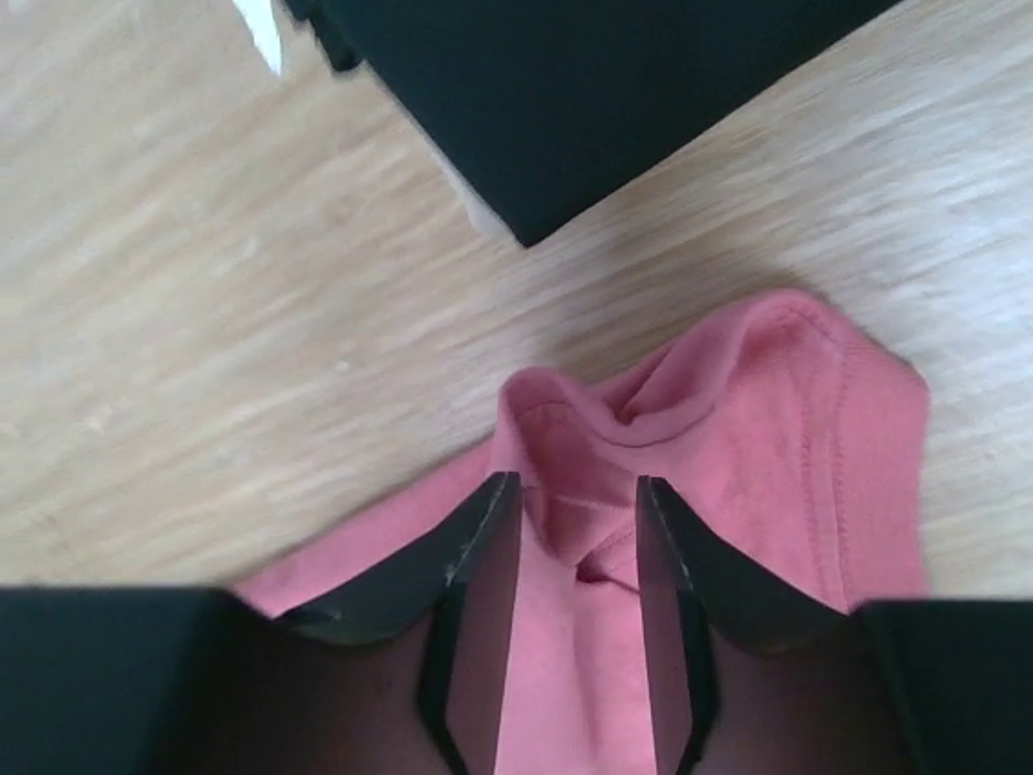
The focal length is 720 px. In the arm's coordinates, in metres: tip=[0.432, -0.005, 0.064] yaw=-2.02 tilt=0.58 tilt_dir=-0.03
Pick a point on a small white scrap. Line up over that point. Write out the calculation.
Small white scrap: at (249, 0)
Where the gripper would land: (606, 437)
Error right in the image: about -0.096 m
Error up in the image: about 0.102 m
Image right, in the arm's axes = (cos(yaw), sin(yaw)) = (cos(-2.02), sin(-2.02)) = (-0.434, -0.901)
Image up, in the arm's axes = (-sin(yaw), cos(yaw)) = (0.901, -0.434)
Move = error right * image right + error up * image up = -0.096 * (-0.434, -0.901) + 0.102 * (0.901, -0.434) = (0.134, 0.042) m
New position = tip + move = (0.432, -0.005) + (0.134, 0.042) = (0.566, 0.037) m
Length of the move = sqrt(0.134^2 + 0.042^2) = 0.140 m
Lined up before the move (within 0.02 m)? 0.140 >= 0.02, so no
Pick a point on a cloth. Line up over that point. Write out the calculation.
Cloth: at (781, 423)
Where the gripper would land: (606, 437)
Error right in the image: about 0.042 m
Error up in the image: about 0.003 m
Image right, in the arm's axes = (cos(yaw), sin(yaw)) = (cos(-2.02), sin(-2.02)) = (-0.434, -0.901)
Image up, in the arm's axes = (-sin(yaw), cos(yaw)) = (0.901, -0.434)
Move = error right * image right + error up * image up = 0.042 * (-0.434, -0.901) + 0.003 * (0.901, -0.434) = (-0.016, -0.039) m
New position = tip + move = (0.432, -0.005) + (-0.016, -0.039) = (0.416, -0.044) m
Length of the move = sqrt((-0.016)^2 + (-0.039)^2) = 0.042 m
Lined up before the move (within 0.02 m)? 0.042 >= 0.02, so no
